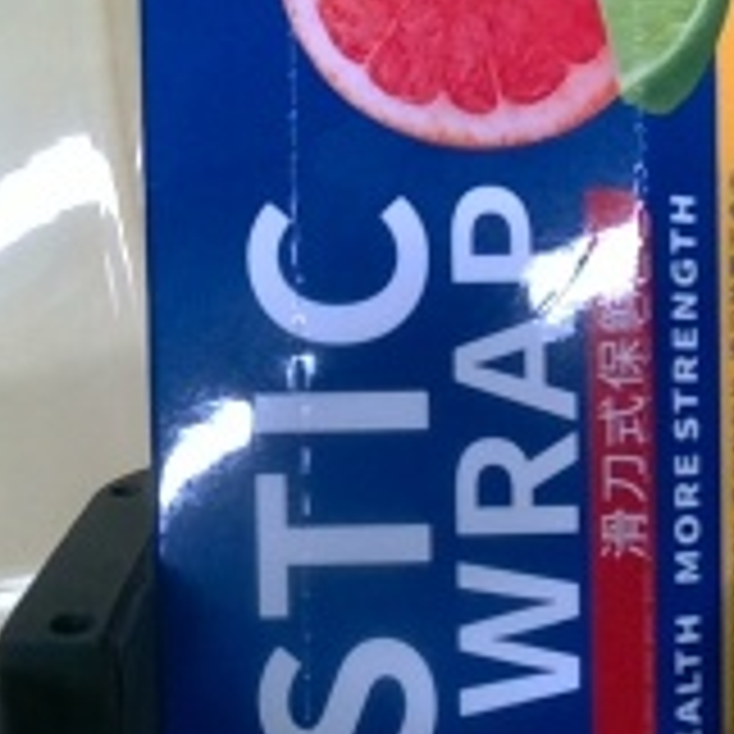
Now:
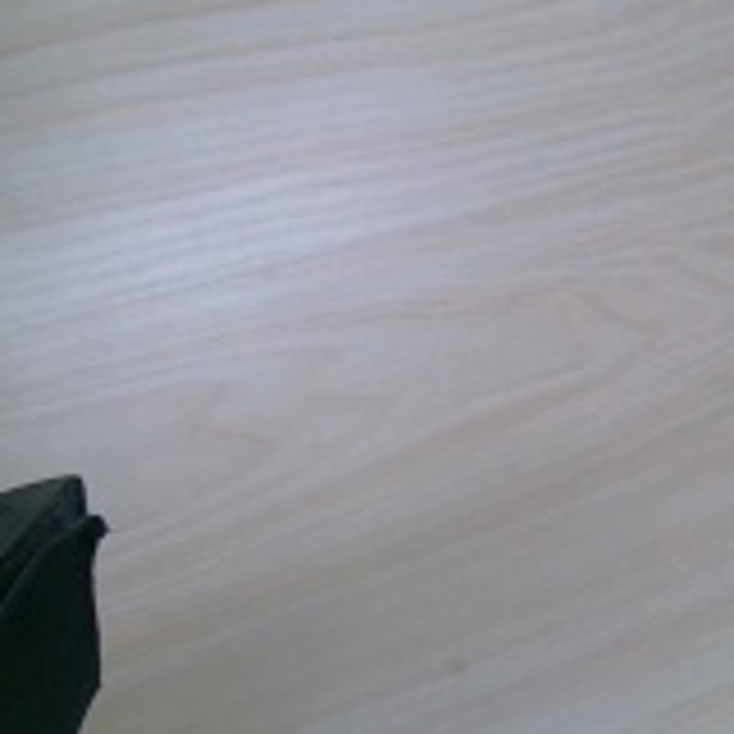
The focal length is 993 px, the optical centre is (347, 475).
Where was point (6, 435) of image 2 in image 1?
hidden
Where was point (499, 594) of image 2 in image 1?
hidden
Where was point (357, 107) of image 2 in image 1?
out of view
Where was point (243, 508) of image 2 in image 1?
hidden
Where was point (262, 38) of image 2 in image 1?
out of view
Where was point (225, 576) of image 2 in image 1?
hidden
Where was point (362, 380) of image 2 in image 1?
hidden
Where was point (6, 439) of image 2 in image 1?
hidden
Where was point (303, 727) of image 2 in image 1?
hidden
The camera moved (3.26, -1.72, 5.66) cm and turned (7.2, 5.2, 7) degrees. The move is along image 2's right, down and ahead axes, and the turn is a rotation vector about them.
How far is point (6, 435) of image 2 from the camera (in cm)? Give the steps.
In image 1: hidden, so can't triangulate
Depth by eye: about 28.2 cm
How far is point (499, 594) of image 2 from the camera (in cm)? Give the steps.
In image 1: hidden, so can't triangulate
Depth by eye: about 32.7 cm
